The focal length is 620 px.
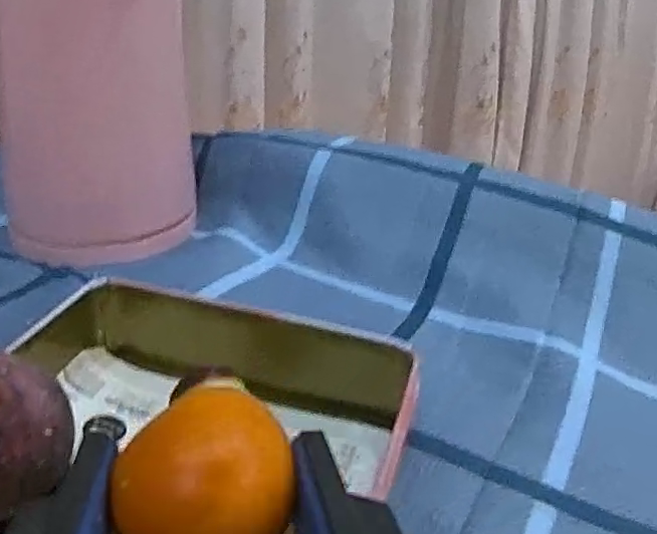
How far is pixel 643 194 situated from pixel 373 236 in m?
2.096

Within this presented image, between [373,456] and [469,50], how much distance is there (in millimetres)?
1270

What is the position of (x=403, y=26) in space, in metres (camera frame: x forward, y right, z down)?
(1.256, 0.178, -0.514)

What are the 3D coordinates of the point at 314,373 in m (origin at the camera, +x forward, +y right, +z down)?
(0.249, -0.005, 0.043)

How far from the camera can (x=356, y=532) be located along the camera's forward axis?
8.7 cm

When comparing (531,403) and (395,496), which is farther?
(531,403)

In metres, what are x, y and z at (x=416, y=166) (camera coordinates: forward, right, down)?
(0.418, 0.062, -0.069)

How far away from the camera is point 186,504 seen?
0.309 ft

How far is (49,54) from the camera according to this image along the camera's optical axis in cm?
31.9

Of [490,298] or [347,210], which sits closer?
[490,298]

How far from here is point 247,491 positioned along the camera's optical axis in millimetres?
97

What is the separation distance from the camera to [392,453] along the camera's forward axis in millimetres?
189

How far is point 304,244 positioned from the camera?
1.361ft

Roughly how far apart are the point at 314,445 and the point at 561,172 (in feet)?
5.862

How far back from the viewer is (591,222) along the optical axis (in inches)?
14.60

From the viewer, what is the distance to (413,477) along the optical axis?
23.9cm

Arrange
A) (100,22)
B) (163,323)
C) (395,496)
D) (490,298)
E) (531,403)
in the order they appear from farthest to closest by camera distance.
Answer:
(490,298)
(100,22)
(531,403)
(163,323)
(395,496)

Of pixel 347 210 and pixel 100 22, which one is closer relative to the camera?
pixel 100 22

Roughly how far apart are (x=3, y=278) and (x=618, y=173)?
80.69 inches

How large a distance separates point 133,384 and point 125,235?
0.140 m

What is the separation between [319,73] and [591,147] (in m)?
1.045

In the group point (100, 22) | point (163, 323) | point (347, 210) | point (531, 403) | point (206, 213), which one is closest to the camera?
point (163, 323)

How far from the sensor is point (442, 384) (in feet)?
0.977
